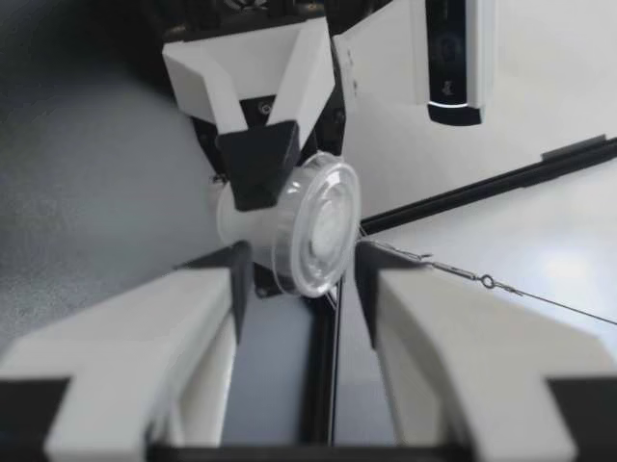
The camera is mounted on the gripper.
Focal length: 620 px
From the camera, how far is the point at [576, 89]? Measure in cm.
Answer:
~83.7 centimeters
Measure how far the point at [535, 58] and the point at [402, 146] are from each other. Measure in cm.
Answer:
~22.6 centimeters
distance the point at [480, 234] and the point at [576, 89]
Measure in cm.
Answer:
~24.3 centimeters
How far is the point at [554, 174] from me, looking through this camera? Measure in cm.
Answer:
~80.5 centimeters
the point at [480, 234] further than 120 centimeters from cam
Write 1 for yes and 0 for no.
Answer:
0
Give the 3D distance separating the point at [596, 262] and the point at [554, 174]. Measure in cm.
Answer:
~12.5 centimeters
Checking: how far is the point at [535, 58] from my camera right now? Measure in cm.
Answer:
~86.0 centimeters
